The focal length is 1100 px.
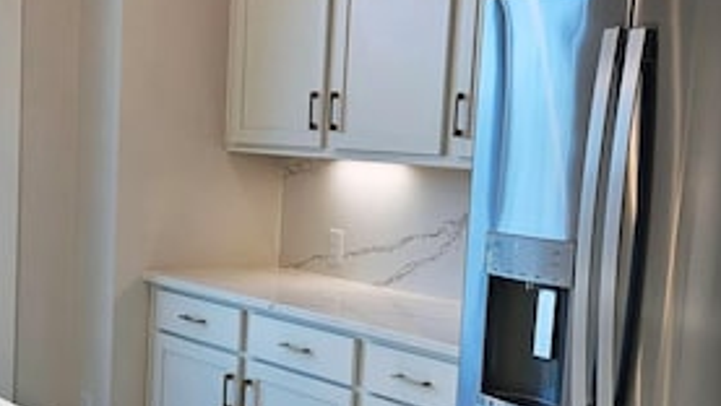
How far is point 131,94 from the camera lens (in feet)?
12.6

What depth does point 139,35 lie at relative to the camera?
12.6ft

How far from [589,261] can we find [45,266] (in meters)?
2.44

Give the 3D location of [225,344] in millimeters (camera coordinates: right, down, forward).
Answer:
(-432, 454, 3508)

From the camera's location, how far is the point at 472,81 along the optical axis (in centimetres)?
310

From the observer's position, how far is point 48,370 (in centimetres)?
408

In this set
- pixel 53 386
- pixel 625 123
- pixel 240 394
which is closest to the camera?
pixel 625 123

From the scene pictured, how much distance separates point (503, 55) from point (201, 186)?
1.83 metres

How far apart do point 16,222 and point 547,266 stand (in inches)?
91.1

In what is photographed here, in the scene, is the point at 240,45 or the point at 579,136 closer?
the point at 579,136

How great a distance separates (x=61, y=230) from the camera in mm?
4075

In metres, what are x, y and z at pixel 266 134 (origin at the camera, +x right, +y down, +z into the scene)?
(-0.33, -0.24, 3.86)

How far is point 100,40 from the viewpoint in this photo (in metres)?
3.94

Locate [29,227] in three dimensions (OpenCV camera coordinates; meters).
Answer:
(-1.20, 0.09, 4.00)

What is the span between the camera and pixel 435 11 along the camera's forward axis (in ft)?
10.6

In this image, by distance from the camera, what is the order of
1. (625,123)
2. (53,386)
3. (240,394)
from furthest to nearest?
(53,386)
(240,394)
(625,123)

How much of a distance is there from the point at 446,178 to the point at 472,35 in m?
0.63

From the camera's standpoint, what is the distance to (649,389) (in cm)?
216

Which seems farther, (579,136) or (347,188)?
(347,188)

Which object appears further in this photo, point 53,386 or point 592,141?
point 53,386

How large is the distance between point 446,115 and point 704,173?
1182 millimetres

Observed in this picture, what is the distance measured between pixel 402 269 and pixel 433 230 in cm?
20

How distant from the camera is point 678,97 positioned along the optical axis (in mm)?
2124
